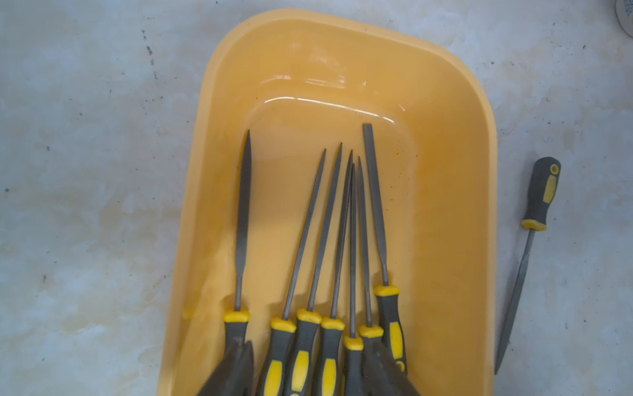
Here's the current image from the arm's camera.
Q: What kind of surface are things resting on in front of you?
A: A pale, stained, speckled flat surface.
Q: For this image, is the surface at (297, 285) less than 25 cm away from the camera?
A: yes
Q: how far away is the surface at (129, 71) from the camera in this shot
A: 17.0 cm
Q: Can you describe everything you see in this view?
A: I'm looking down at a yellow-orange plastic bin on a pale, stained surface. Several slim metal hand tools that look like files, with black and yellow handles, lie inside it, and another similar tool lies outside to the right. Dark gripper fingertips show at the bottom edge, and part of a round object shows in the top right corner.
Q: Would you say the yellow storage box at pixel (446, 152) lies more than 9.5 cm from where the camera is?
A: yes
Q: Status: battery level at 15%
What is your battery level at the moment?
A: My battery level is 15%.
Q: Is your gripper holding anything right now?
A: My gripper doesn't clearly appear to be holding anything; its dark fingertips are just visible at the bottom edge, over some of the handles.
